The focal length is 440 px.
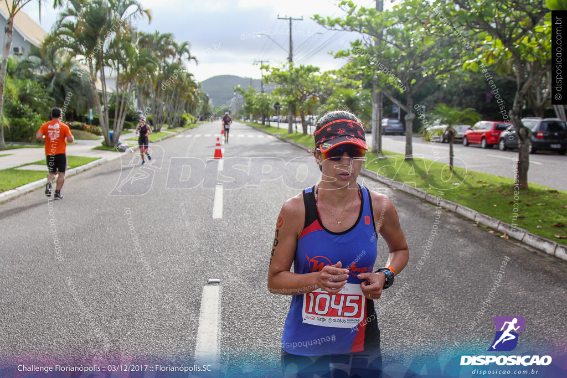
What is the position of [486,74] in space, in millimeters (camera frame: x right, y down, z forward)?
(4931, -2771, 10695)

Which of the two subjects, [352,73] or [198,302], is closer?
[198,302]

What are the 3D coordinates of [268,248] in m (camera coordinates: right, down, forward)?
(-0.21, 0.82, 6.02)

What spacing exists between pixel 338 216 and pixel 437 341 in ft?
6.90

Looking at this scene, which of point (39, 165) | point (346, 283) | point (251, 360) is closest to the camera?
point (346, 283)

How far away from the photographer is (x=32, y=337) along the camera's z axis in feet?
11.5

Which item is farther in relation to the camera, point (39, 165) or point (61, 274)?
point (39, 165)

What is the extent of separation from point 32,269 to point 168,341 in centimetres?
262

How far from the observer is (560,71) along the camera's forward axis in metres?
7.43

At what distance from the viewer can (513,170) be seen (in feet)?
49.0

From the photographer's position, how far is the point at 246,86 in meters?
75.2

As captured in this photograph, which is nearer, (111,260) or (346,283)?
(346,283)

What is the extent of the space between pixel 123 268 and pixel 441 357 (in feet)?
11.7

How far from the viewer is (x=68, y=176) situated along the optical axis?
1267 cm

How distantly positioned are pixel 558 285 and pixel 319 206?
163 inches

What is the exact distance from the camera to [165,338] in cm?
351

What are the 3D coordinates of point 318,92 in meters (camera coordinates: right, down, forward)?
(2.64, -7.23, 33.03)

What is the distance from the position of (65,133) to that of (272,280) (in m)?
8.80

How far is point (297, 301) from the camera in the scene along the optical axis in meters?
2.04

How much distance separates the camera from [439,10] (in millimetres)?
8594

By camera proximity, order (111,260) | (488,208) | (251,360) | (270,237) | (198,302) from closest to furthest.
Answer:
(251,360) → (198,302) → (111,260) → (270,237) → (488,208)

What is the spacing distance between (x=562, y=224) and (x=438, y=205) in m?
2.48

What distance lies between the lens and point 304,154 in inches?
800
